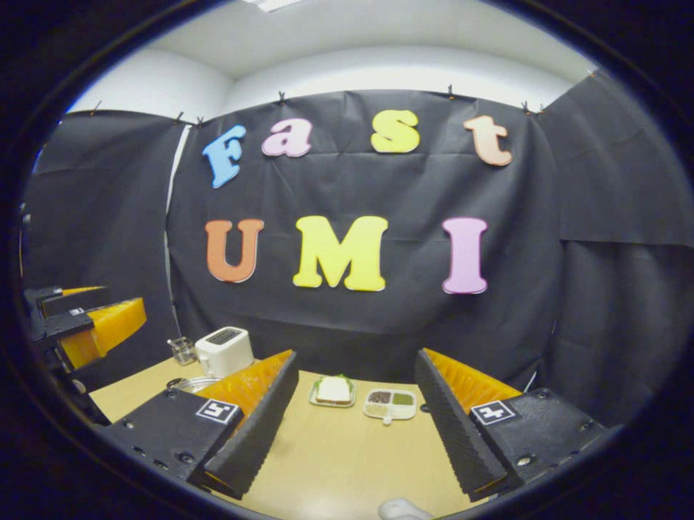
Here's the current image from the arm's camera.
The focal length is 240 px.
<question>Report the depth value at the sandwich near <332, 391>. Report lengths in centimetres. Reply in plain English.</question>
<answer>Looking through the camera, the sandwich near <332, 391> is about 61.4 cm away.</answer>
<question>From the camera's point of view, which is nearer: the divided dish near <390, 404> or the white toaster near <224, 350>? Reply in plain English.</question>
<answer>For the divided dish near <390, 404> versus the white toaster near <224, 350>, closer to the camera is the divided dish.</answer>
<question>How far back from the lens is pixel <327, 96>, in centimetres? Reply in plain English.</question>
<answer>In this image, the depth of pixel <327, 96> is roughly 89.0 cm.</answer>
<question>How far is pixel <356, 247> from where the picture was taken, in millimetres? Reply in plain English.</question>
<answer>Pixel <356, 247> is at a depth of 872 mm.</answer>
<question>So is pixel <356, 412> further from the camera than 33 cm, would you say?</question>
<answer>Yes</answer>
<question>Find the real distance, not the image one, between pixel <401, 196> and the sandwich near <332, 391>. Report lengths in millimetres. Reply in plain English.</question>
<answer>Measured point to point, pixel <401, 196> and the sandwich near <332, 391> are 818 mm apart.</answer>
